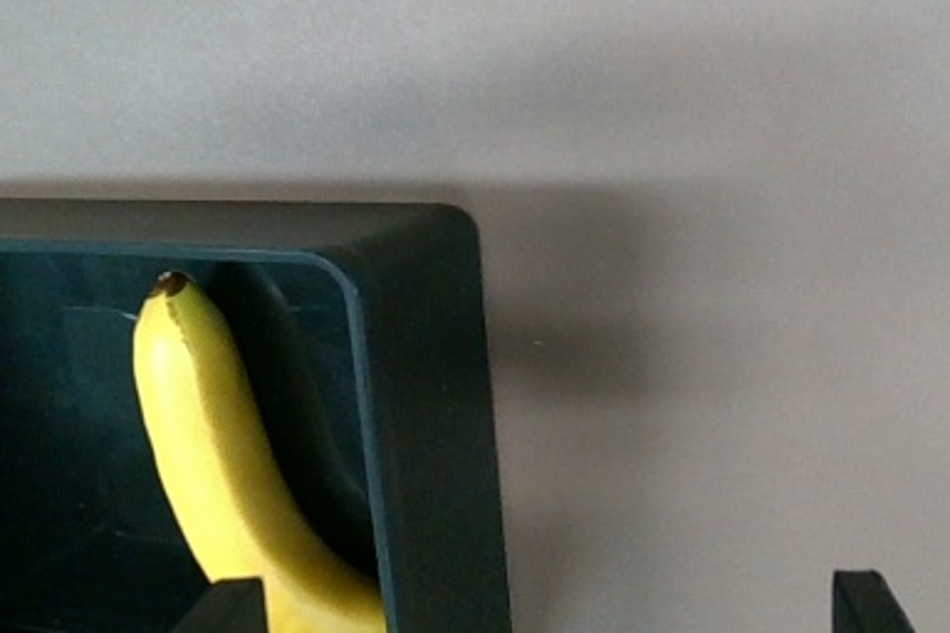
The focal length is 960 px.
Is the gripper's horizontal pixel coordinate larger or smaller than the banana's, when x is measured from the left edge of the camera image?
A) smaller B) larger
B)
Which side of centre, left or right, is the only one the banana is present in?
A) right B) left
B)
